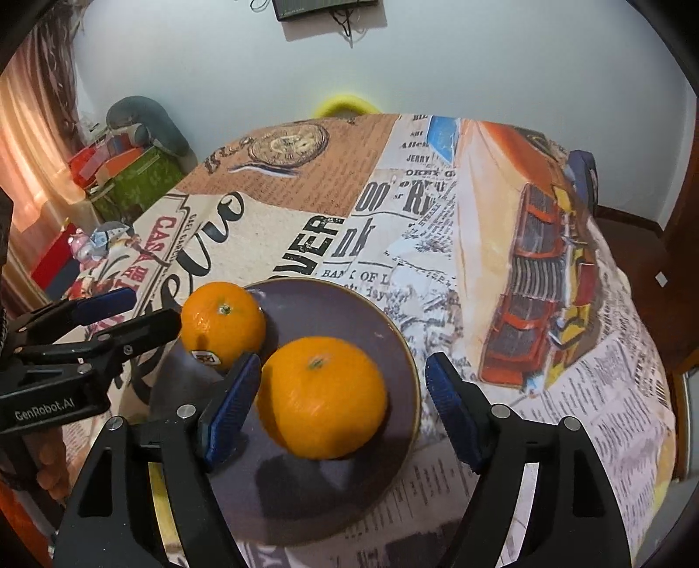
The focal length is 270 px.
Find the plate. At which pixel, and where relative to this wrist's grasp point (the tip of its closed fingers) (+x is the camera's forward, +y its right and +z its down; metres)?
[332,306], offset (0.065, -0.008, -0.025)

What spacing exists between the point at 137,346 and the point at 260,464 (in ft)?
0.34

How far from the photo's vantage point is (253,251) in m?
0.28

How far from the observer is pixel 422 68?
766 mm

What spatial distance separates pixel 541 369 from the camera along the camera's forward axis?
14.4 centimetres

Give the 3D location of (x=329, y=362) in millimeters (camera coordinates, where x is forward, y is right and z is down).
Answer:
(126, -6, 35)

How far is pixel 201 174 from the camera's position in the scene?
0.39m

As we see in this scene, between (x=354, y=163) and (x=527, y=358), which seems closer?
(x=527, y=358)

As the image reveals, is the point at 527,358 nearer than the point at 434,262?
Yes

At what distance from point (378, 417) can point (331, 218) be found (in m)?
0.22

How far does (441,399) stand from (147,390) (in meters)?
0.24

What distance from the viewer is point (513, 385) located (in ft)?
0.47

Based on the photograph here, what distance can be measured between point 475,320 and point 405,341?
5.9cm

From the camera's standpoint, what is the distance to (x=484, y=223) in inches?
9.32

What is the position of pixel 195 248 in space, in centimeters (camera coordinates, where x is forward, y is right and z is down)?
(27.7, -16.8, -4.7)

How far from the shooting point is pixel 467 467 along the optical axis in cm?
12.1

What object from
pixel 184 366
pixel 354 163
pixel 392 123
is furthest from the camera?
pixel 392 123

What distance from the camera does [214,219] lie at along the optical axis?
0.30 meters
